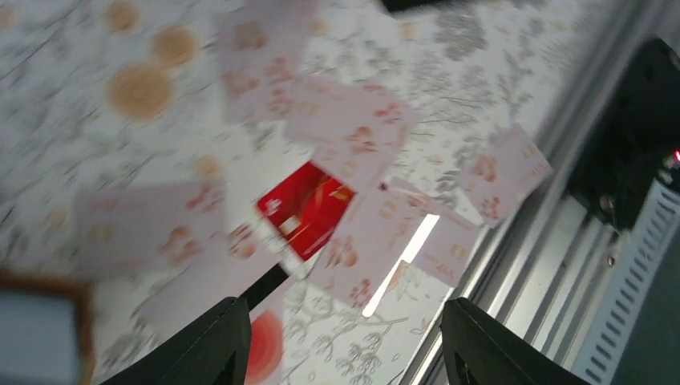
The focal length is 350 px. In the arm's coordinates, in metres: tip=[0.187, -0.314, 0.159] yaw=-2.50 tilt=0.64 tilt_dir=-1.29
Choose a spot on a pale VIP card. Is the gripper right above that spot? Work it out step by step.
Pale VIP card: pixel (149, 228)
Spot straight below the gripper: (292, 275)
Error right in the picture ~ -0.093 m
Error up in the picture ~ 0.032 m
Picture right, in the arm's axes = (cos(yaw), sin(yaw)) = (cos(-2.50), sin(-2.50)) = (-0.801, -0.598)
Picture up, in the arm's axes = (-sin(yaw), cos(yaw)) = (0.598, -0.801)
Move = error right * picture right + error up * picture up = -0.093 * (-0.801, -0.598) + 0.032 * (0.598, -0.801) = (0.094, 0.030) m
Goal = tip + move = (0.187, -0.314) + (0.094, 0.030) = (0.281, -0.284) m
Length of the move = sqrt(0.094**2 + 0.030**2) = 0.099 m
Lined up (within 0.02 m)? 0.099 >= 0.02, so no
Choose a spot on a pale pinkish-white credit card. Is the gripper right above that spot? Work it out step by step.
Pale pinkish-white credit card: pixel (506, 172)
Spot straight below the gripper: (292, 275)
Error right in the picture ~ 0.180 m
Error up in the picture ~ 0.080 m
Picture right, in the arm's axes = (cos(yaw), sin(yaw)) = (cos(-2.50), sin(-2.50)) = (-0.801, -0.598)
Picture up, in the arm's axes = (-sin(yaw), cos(yaw)) = (0.598, -0.801)
Move = error right * picture right + error up * picture up = 0.180 * (-0.801, -0.598) + 0.080 * (0.598, -0.801) = (-0.096, -0.172) m
Goal = tip + move = (0.187, -0.314) + (-0.096, -0.172) = (0.091, -0.486) m
Length of the move = sqrt((-0.096)**2 + (-0.172)**2) = 0.197 m
Lined up (within 0.02 m)? 0.197 >= 0.02, so no
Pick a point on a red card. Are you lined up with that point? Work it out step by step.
Red card: pixel (303, 206)
Spot straight below the gripper: (292, 275)
Error right in the picture ~ 0.007 m
Error up in the picture ~ 0.048 m
Picture right, in the arm's axes = (cos(yaw), sin(yaw)) = (cos(-2.50), sin(-2.50)) = (-0.801, -0.598)
Picture up, in the arm's axes = (-sin(yaw), cos(yaw)) = (0.598, -0.801)
Move = error right * picture right + error up * picture up = 0.007 * (-0.801, -0.598) + 0.048 * (0.598, -0.801) = (0.023, -0.043) m
Goal = tip + move = (0.187, -0.314) + (0.023, -0.043) = (0.210, -0.357) m
Length of the move = sqrt(0.023**2 + (-0.043)**2) = 0.049 m
Lined up (within 0.02 m)? 0.049 >= 0.02, so no
